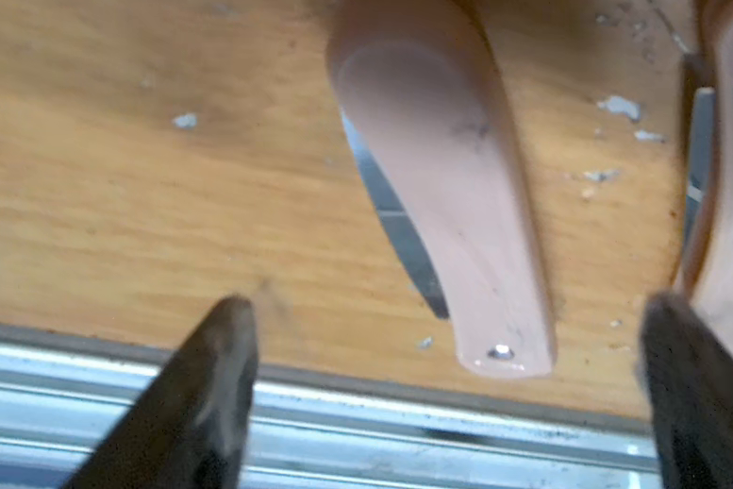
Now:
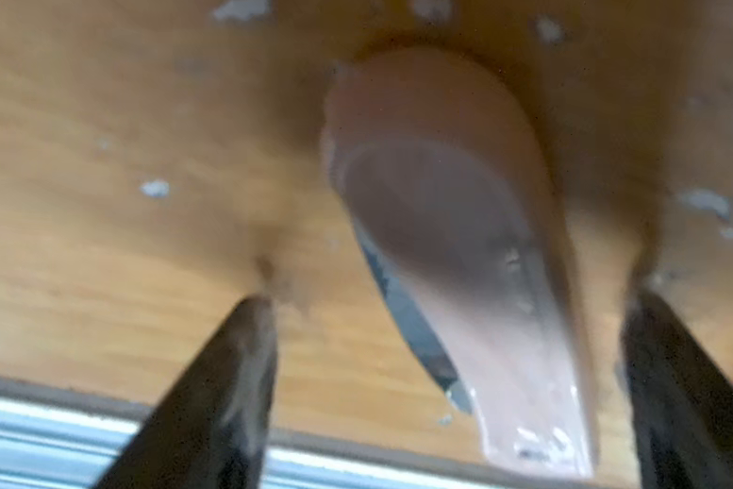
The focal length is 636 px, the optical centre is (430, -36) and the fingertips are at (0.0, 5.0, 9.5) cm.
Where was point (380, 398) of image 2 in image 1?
[369, 323]
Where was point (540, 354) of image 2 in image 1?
[500, 240]
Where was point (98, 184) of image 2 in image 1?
[139, 119]
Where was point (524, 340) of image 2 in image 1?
[487, 227]
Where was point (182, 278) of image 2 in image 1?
[202, 209]
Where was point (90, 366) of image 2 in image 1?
[113, 309]
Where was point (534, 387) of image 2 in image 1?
[497, 278]
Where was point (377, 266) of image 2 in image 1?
[367, 168]
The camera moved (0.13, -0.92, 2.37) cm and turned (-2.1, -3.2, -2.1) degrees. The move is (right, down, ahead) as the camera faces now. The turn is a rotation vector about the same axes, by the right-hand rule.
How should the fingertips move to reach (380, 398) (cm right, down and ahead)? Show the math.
Same point in image 1: (369, 323)
Lens distortion: small
With the camera's turn undone = (369, 323) rotated by (2.1, 3.2, 2.1) degrees = (393, 290)
Shift in y = 290 - 398 = -108 px
Pixels from centre = 290 - (-36) = 326 px
Depth = (focal length * move down - pixels from centre * move ahead) / shift = (636 * (-0.92) - 326 * 2.37) / (-108) = (-585.12 - 772.62) / (-108) = -1357.74 / (-108) = 12.6 cm
Right of the camera ≈ -1.0 cm
Down from the camera ≈ 8.1 cm
From the fingertips = (right, down, depth) - fingertips = (-1.0, 8.1, 12.6) - (0.0, 5.0, 9.5) = (-1.0, 3.1, 3.1) cm
Is that point where the fingertips would close? no
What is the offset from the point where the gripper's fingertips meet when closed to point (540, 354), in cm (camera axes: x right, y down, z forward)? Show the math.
Same point in image 1: (500, 240)
Lens distortion: small
With the camera's turn undone = (500, 240) rotated by (2.1, 3.2, 2.1) degrees = (525, 218)
Shift in y = 218 - 354 = -136 px
Pixels from centre = 218 - (-36) = 254 px
Depth = (focal length * move down - pixels from centre * move ahead) / shift = (636 * (-0.92) - 254 * 2.37) / (-136) = (-585.12 - 601.98) / (-136) = -1187.1 / (-136) = 8.7 cm
Right of the camera ≈ 1.5 cm
Down from the camera ≈ 5.0 cm
From the fingertips = (right, down, depth) - fingertips = (1.5, 5.0, 8.7) - (0.0, 5.0, 9.5) = (1.5, 0.0, -0.8) cm
Is that point where the fingertips would close? yes
